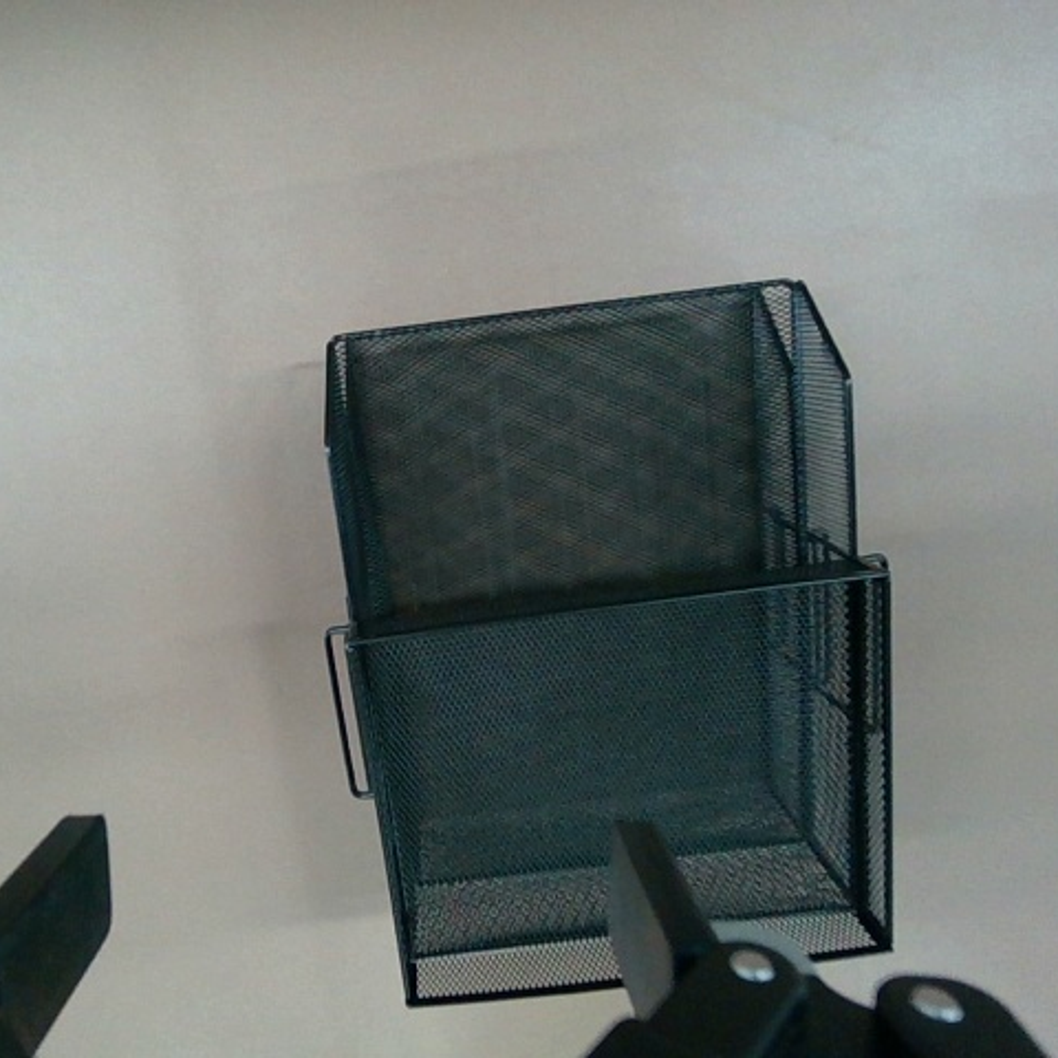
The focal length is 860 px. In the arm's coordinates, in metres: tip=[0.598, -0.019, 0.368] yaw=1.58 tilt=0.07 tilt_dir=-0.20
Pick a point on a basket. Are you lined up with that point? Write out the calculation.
Basket: at (651, 638)
Spot straight below the gripper: (408, 519)
Error right in the picture ≈ 0.151 m
Error up in the picture ≈ -0.077 m
Picture right, in the arm's axes = (cos(yaw), sin(yaw)) = (cos(1.58), sin(1.58)) = (-0.009, 1.000)
Picture up, in the arm's axes = (-sin(yaw), cos(yaw)) = (-1.000, -0.009)
Move = error right · picture right + error up · picture up = 0.151 · (-0.009, 1.000) + (-0.077) · (-1.000, -0.009) = (0.076, 0.152) m
New position = tip + move = (0.598, -0.019) + (0.076, 0.152) = (0.674, 0.133) m
Length of the move = √(0.076² + 0.152²) = 0.170 m
Lined up (within 0.02 m)? 0.170 ≥ 0.02, so no
